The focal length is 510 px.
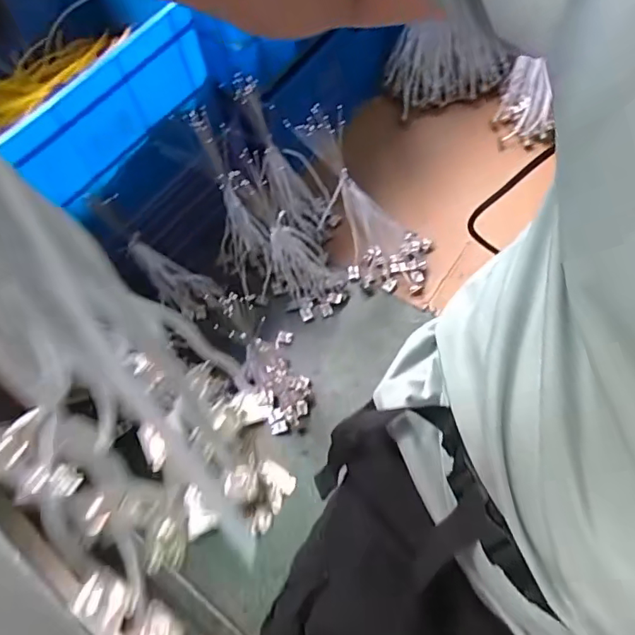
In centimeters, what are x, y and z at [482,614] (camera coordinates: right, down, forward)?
(11.0, 19.7, 33.6)

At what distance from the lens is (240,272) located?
4.292ft

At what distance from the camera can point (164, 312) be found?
1236 mm

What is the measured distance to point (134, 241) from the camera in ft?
3.38

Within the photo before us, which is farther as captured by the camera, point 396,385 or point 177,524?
point 396,385

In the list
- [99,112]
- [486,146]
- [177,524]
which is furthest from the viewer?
[486,146]

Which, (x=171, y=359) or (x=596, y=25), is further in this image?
(x=171, y=359)

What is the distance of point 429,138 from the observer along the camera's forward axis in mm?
1489

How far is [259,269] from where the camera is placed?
4.538ft

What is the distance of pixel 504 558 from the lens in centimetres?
29.2

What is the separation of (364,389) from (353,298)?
23.9 cm

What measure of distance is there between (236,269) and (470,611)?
1.11 m

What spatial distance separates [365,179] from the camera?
1488 mm

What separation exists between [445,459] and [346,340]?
3.015 feet

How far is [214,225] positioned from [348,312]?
0.42 m

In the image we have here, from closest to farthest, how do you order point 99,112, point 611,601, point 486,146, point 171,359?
1. point 611,601
2. point 99,112
3. point 171,359
4. point 486,146

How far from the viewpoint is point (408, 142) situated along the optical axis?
1490 millimetres

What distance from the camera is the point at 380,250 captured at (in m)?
1.33

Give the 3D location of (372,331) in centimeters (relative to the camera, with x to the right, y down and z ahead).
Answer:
(13.7, 3.6, 126.6)

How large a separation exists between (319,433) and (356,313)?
31.7cm

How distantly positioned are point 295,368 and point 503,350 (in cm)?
95.7

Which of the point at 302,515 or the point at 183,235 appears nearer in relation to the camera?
the point at 302,515

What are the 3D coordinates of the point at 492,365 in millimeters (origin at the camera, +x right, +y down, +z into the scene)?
(101, 28, 293)
